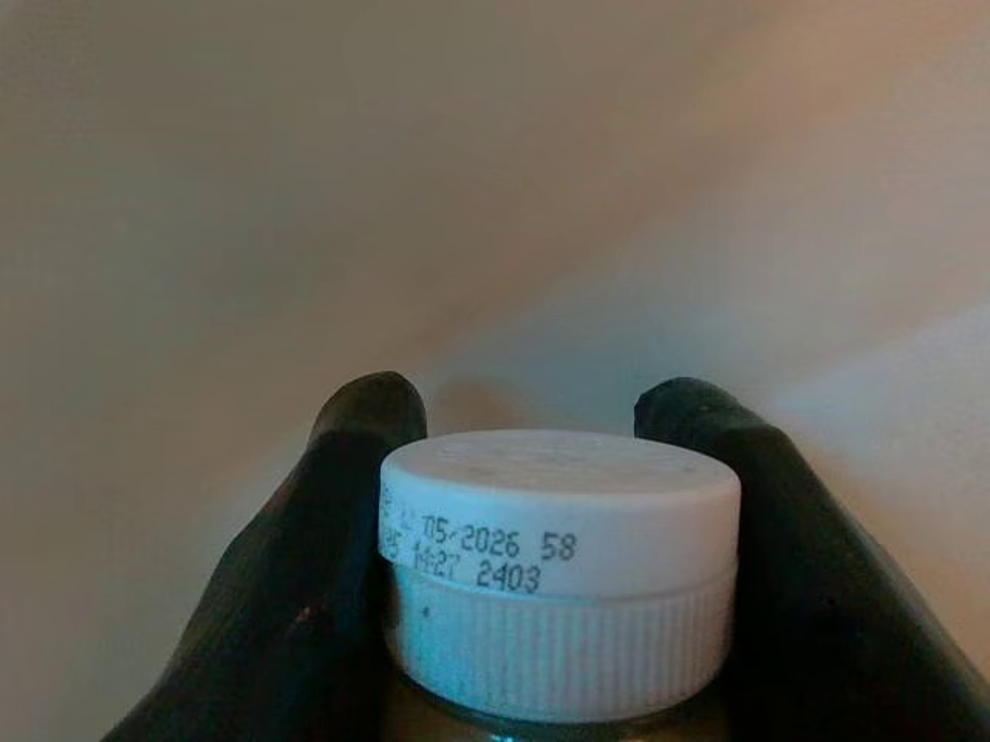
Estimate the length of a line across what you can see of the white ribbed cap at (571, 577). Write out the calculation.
Actual size ≈ 3.3 cm
Edges: (393, 568), (734, 586)
Size in the image = √((734 − 393)² + (586 − 568)²) = 341 px
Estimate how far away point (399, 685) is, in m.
0.062
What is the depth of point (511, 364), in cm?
11.4
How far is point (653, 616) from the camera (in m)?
0.055
